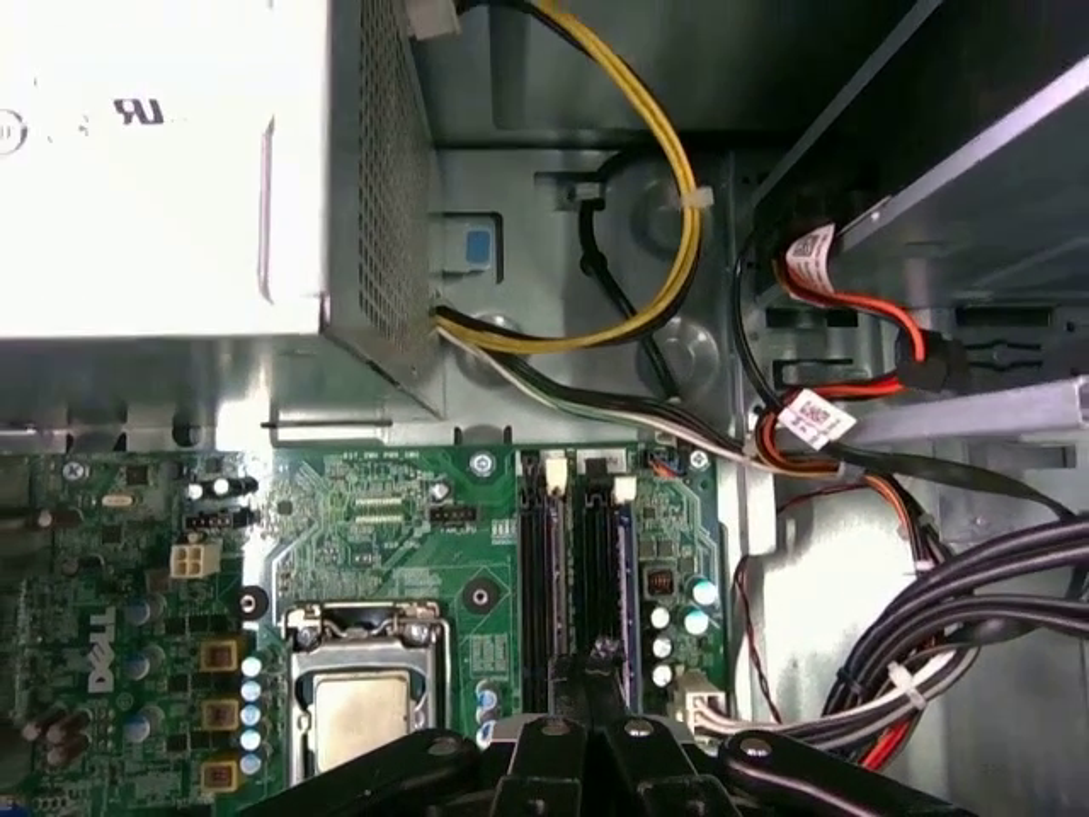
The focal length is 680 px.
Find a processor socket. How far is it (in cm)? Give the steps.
Pixel: (368, 659)
Endpoints: (292, 694), (449, 686)
Span in pixels = sqrt((449 - 292)^2 + (694 - 686)^2) = 157 px
True span: about 4.9 cm
Distance = focal length * true span / span in pixels = 680 * 4.9 / 157 = 21.2 cm
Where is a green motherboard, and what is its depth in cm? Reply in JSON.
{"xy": [182, 591], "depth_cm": 21.7}
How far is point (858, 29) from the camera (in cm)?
17.5
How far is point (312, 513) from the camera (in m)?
0.222
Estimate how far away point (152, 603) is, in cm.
21.5
